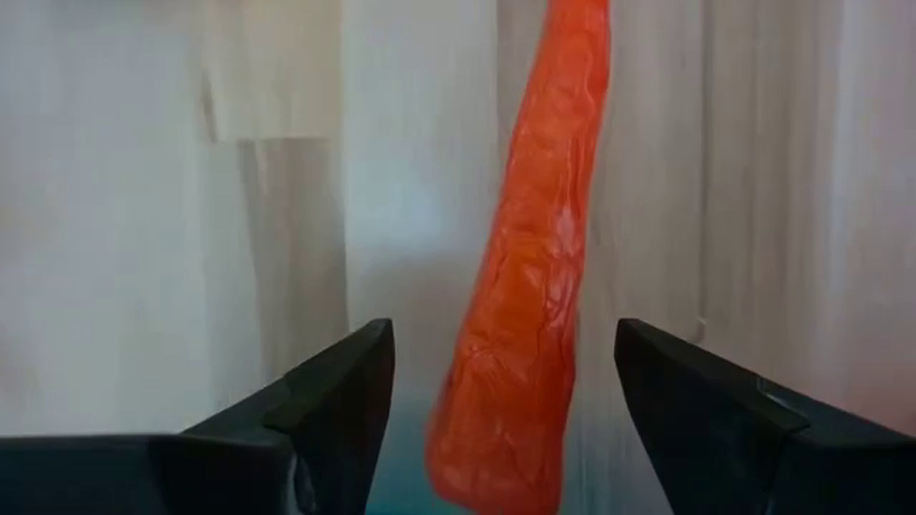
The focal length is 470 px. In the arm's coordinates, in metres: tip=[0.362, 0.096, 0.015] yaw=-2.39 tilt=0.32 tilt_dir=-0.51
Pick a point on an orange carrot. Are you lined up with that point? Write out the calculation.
Orange carrot: at (533, 272)
Where the gripper would land: (505, 343)
Error right in the image ≈ 0.005 m
Error up in the image ≈ 0.017 m
Image right, in the arm's axes = (cos(yaw), sin(yaw)) = (cos(-2.39), sin(-2.39)) = (-0.731, -0.683)
Image up, in the arm's axes = (-sin(yaw), cos(yaw)) = (0.683, -0.731)
Move = error right · image right + error up · image up = 0.005 · (-0.731, -0.683) + 0.017 · (0.683, -0.731) = (0.008, -0.016) m
Goal = tip + move = (0.362, 0.096) + (0.008, -0.016) = (0.370, 0.080) m
Length of the move = √(0.008² + (-0.016)²) = 0.018 m
Lined up (within 0.02 m)? 0.018 < 0.02, so yes
